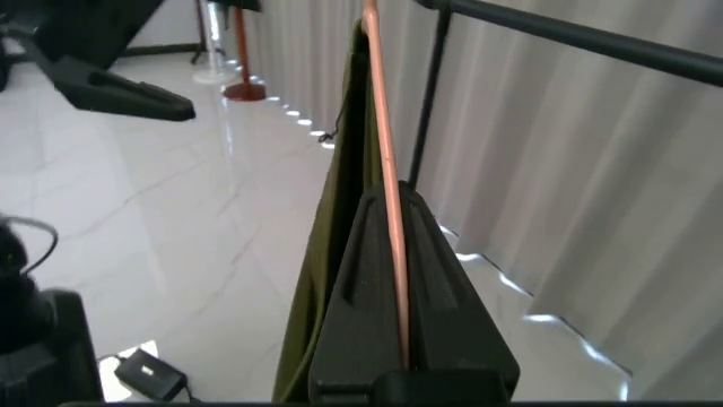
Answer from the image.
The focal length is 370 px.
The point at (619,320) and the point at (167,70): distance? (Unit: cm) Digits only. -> 397.4
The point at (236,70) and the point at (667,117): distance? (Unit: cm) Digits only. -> 325.8
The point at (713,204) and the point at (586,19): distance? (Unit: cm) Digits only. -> 59.3
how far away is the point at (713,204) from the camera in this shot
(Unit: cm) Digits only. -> 92.6
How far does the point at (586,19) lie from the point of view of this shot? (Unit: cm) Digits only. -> 101.9
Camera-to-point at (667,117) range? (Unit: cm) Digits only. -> 95.4
